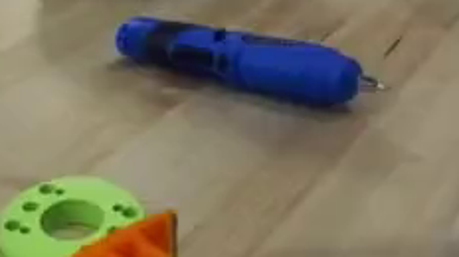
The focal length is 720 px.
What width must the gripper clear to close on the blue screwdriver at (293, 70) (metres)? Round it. About 0.04 metres
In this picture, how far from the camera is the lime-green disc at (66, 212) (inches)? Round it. About 17 inches
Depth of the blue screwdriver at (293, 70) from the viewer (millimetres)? About 552 millimetres
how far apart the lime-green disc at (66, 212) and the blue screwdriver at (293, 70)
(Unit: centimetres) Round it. About 22 centimetres
